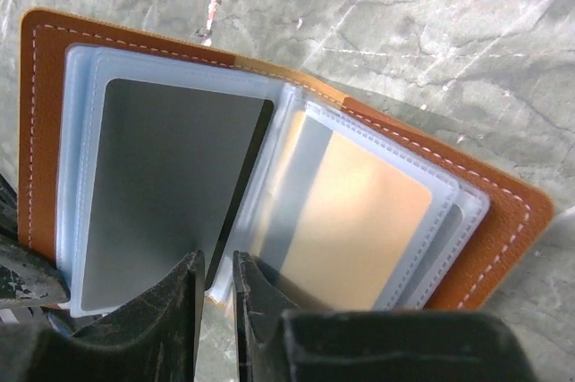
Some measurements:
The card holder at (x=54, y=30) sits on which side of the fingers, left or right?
Left.

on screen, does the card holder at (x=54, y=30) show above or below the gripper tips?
Above.

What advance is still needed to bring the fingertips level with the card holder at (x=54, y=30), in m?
Roughly 0.012 metres.

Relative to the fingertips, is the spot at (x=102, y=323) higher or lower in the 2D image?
Lower.

